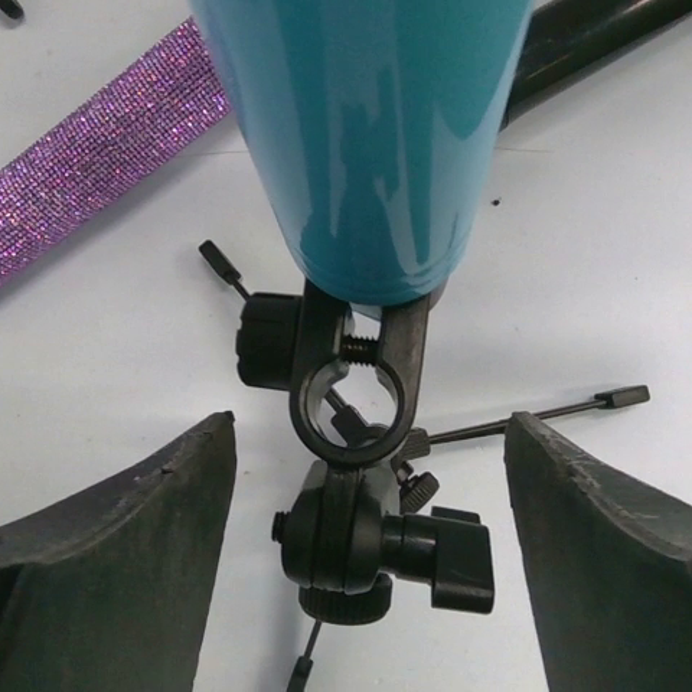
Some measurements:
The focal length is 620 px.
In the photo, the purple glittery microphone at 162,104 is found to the left of the gripper.
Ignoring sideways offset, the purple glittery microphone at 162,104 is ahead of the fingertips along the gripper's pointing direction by 172 mm.
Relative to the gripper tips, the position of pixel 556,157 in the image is higher.
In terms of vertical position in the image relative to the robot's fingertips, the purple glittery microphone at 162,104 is further up.
